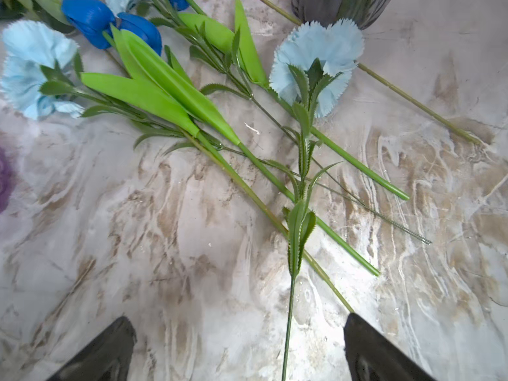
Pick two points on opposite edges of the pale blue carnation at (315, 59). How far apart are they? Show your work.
Physical size ≈ 6.0 cm
Edges: (282, 43), (350, 77)
Size in pixels = √((350 - 282)² + (77 - 43)²) = 76 px
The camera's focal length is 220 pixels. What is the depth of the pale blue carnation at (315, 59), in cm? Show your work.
Distance from the camera = focal length × physical size / size in pixels = 220 × 6.0 / 76 = 17.4 cm
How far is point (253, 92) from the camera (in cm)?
21.8
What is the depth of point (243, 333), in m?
0.177
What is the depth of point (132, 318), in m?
0.178
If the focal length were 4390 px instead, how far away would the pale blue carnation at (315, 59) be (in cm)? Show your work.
Distance from the camera = focal length × physical size / size in pixels = 4390 × 6.0 / 76 = 346.6 cm
